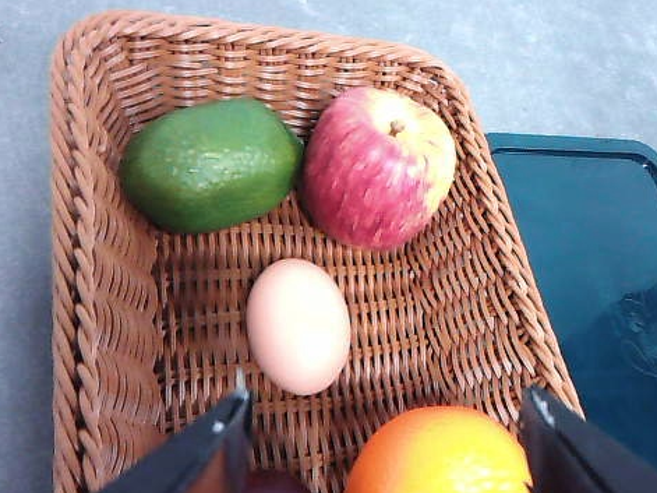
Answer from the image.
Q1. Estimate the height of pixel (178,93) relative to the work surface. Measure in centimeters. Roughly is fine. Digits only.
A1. 4

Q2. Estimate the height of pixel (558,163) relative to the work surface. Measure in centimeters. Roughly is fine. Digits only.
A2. 0

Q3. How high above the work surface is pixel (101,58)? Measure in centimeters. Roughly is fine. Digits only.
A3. 6

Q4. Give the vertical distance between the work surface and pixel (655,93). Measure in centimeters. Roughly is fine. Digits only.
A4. 0

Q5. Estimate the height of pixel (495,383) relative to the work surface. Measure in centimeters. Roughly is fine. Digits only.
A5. 4

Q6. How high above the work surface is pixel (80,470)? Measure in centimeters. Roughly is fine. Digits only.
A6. 6

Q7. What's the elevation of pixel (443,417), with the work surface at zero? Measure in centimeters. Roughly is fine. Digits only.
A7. 6

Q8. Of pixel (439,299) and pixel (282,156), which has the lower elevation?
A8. pixel (439,299)

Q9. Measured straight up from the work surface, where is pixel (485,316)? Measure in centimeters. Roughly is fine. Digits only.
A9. 4

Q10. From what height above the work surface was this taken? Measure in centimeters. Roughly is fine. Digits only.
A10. 29

